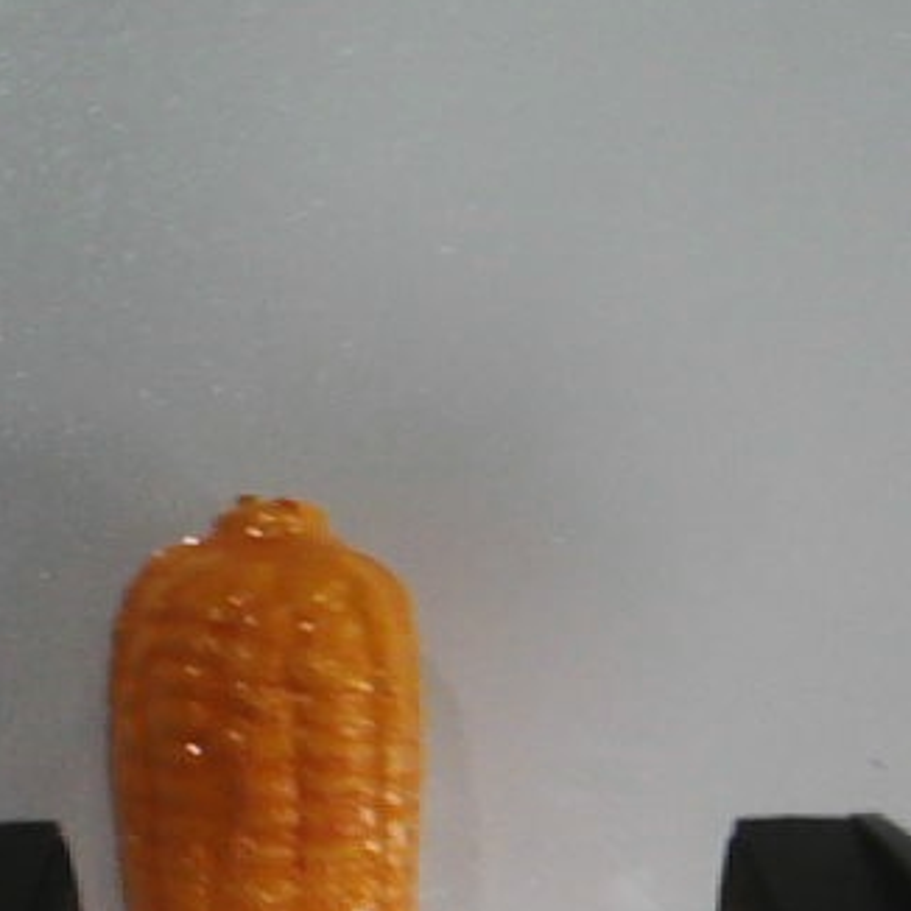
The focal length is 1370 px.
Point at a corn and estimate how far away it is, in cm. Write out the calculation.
Pixel: (266, 644)
Opposite edges: (124, 878), (414, 878)
Apparent span = 414 − 124 = 290 px
True span ≈ 3.7 cm
Depth = focal length × true span / apparent span = 1370 × 3.7 / 290 = 17.5 cm
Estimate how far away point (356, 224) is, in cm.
21.6
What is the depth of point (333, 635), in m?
0.171
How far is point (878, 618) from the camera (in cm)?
21.9
